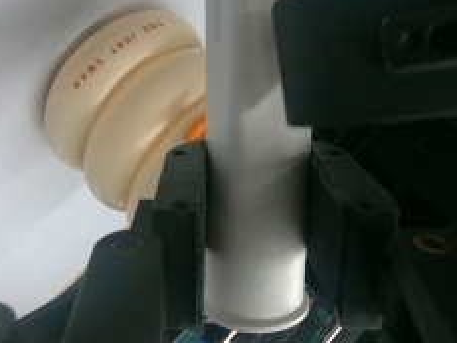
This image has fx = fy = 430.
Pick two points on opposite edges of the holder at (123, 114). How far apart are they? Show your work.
Real size ≈ 9.1 cm
Opposite edges: (83, 169), (179, 17)
Size in the image = √((179 - 83)² + (169 - 17)²) = 180 px
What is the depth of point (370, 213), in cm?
6.5
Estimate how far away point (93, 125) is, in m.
0.200
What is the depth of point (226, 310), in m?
0.092
